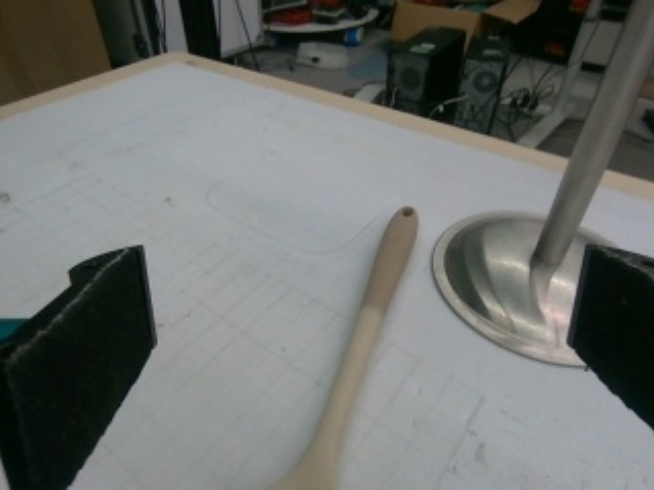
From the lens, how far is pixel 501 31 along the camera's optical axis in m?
2.29

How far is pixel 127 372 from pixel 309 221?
0.29 m

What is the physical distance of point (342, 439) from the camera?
0.732ft

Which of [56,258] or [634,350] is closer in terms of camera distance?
[634,350]

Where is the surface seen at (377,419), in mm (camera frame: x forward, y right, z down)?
(232, 26, 91)

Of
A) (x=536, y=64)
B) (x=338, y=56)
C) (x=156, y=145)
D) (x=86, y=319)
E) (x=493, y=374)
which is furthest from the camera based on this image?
(x=338, y=56)

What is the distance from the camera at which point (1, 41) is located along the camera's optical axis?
1587 millimetres

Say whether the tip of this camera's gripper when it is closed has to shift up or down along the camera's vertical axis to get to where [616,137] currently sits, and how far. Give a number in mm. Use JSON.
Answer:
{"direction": "up", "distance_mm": 63}

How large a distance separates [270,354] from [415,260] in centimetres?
12.8

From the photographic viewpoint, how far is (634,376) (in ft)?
0.25

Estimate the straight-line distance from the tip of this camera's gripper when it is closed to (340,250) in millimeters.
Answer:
223

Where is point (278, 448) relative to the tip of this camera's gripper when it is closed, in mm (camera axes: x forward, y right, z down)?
(108, -29, 95)

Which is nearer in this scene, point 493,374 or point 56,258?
point 493,374

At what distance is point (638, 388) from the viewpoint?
7.6cm

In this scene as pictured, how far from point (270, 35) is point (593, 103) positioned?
287.8cm

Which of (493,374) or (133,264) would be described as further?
(493,374)

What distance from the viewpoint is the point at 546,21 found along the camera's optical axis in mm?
2299

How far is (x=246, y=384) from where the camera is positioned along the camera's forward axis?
0.25 m

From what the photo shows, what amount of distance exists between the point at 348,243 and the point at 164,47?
1.42 meters

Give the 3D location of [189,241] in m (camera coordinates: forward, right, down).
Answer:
(0.342, -0.107, -0.002)

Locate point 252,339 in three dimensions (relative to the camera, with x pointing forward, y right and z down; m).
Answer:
(0.271, -0.046, 0.058)

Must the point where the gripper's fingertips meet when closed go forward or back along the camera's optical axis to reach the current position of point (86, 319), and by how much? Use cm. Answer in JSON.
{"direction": "back", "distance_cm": 4.7}

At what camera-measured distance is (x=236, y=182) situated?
40.7 centimetres

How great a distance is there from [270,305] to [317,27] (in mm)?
2723

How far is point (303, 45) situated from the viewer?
2.71 meters

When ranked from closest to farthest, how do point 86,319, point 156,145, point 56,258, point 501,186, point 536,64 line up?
point 86,319, point 56,258, point 501,186, point 156,145, point 536,64

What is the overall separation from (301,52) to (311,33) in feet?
0.64
